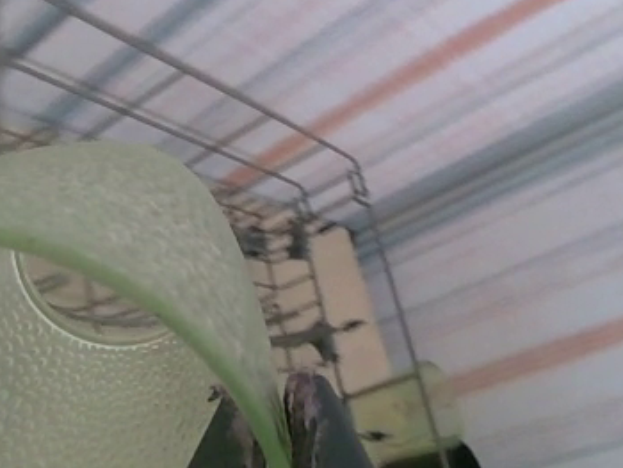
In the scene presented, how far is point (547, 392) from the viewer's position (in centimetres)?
92.0

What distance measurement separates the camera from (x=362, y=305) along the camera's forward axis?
3.197ft

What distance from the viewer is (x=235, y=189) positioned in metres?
0.842

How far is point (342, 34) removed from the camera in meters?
0.641

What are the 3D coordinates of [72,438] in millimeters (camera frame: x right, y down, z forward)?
(-47, 40, 136)

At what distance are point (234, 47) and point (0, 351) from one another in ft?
1.692

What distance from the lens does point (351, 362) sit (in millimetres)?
884

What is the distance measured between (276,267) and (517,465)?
0.409 metres

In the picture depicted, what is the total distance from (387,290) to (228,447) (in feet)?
3.300

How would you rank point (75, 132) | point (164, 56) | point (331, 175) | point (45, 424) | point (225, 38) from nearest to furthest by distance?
point (45, 424), point (164, 56), point (225, 38), point (75, 132), point (331, 175)

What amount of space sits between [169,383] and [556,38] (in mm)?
710

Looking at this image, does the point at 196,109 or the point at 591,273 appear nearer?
the point at 196,109

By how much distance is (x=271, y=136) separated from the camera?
0.777 m

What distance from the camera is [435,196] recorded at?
40.09 inches

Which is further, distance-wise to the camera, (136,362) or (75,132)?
(75,132)

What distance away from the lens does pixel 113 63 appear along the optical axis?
1.920ft

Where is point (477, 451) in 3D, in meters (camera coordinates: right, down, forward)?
(0.217, 0.282, 0.955)

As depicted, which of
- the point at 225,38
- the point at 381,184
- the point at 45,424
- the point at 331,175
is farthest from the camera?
the point at 381,184

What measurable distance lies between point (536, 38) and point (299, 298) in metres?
0.390

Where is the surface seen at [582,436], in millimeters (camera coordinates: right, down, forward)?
(329, 245, 892)

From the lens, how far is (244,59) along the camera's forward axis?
25.02 inches

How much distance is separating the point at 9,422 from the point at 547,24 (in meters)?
0.705
